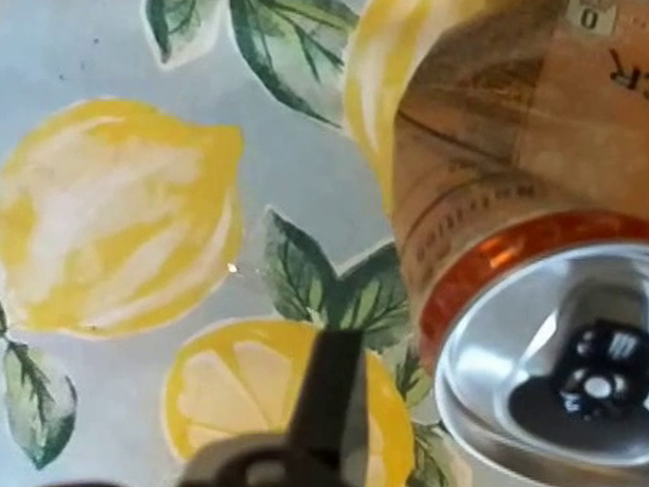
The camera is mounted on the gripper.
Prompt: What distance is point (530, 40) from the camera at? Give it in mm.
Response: 223 mm

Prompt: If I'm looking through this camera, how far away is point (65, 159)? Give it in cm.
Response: 31.3 cm

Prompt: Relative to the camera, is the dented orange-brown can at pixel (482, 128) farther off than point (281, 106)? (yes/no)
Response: no

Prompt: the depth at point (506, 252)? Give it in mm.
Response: 155 mm

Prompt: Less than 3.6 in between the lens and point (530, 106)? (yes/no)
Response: no

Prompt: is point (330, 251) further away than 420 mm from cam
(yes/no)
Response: no

